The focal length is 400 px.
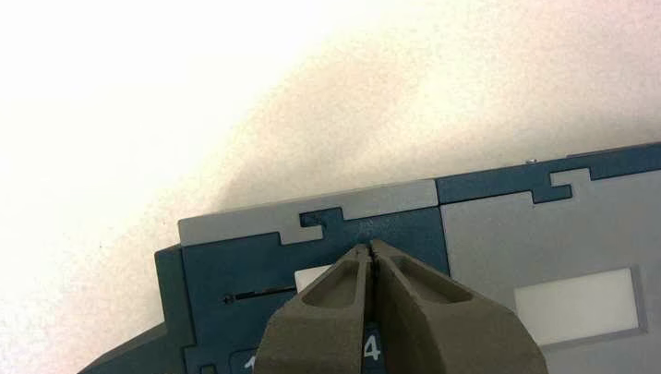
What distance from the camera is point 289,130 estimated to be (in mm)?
239

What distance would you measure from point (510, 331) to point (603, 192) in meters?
0.111

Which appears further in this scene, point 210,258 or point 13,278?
point 13,278

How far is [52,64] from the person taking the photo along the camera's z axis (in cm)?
23.7

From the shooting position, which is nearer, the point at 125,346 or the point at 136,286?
the point at 125,346

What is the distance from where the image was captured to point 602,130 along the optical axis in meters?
0.241

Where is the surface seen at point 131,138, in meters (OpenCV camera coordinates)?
(-0.116, -0.029, 0.237)

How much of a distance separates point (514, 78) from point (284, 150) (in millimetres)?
147

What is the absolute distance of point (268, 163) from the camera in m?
0.238

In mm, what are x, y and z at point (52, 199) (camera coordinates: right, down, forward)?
(-162, 7, 236)

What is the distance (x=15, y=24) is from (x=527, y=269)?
0.302m

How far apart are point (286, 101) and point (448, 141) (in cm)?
10.0

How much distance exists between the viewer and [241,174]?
0.238 meters

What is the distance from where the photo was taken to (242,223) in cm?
15.0

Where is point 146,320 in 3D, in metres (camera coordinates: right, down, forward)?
(-0.107, 0.078, 0.234)

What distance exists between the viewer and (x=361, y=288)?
99 mm

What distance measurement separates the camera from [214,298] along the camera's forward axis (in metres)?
0.150

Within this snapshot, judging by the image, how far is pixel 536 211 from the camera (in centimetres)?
15.3

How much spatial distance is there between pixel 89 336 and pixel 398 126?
0.219 metres

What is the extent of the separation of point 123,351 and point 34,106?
0.551ft
